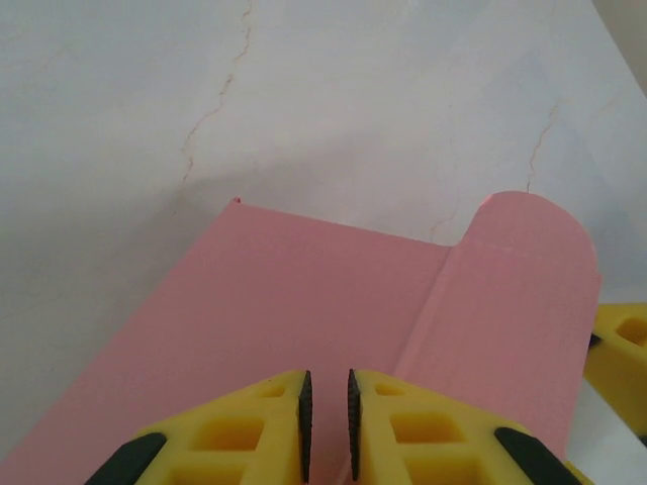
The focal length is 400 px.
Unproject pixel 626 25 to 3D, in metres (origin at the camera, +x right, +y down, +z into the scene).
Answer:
(0.411, -0.294, 0.536)

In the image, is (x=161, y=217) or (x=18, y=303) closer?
(x=18, y=303)

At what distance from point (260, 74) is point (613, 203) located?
0.35 metres

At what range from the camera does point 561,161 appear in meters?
0.37

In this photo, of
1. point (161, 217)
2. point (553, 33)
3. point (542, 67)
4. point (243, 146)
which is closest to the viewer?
point (161, 217)

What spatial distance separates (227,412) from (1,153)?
0.609 feet

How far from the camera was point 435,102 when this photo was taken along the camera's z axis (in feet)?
1.04

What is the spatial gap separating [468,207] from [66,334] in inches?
10.34

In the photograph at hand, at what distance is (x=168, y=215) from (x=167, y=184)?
0.058 feet

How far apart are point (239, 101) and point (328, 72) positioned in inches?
2.92

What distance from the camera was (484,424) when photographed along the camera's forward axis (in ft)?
0.21

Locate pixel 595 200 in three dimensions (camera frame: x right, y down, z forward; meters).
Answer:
(0.257, -0.039, 0.371)

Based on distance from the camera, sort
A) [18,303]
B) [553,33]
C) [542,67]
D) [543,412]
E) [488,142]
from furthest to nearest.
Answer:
[553,33]
[542,67]
[488,142]
[18,303]
[543,412]

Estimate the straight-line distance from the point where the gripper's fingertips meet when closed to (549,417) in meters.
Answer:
0.06

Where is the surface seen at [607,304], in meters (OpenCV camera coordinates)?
(0.108, 0.024, 0.151)

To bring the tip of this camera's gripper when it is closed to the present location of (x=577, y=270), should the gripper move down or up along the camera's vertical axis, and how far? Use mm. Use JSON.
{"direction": "up", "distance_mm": 26}

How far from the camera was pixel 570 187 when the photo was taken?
36.1 centimetres

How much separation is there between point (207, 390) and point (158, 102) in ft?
0.56

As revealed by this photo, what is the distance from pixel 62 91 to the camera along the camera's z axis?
0.20 metres

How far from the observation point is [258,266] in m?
0.14

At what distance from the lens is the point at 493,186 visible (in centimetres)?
31.6

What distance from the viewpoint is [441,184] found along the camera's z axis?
29.3 cm

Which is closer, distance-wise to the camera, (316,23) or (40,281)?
(40,281)

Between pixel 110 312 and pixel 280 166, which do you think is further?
pixel 280 166

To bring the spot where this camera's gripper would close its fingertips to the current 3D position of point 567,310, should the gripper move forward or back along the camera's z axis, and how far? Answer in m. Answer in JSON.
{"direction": "forward", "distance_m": 0.021}

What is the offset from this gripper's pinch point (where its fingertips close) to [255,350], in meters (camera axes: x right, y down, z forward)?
(-0.023, -0.001, 0.031)

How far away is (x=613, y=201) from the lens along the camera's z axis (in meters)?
0.38
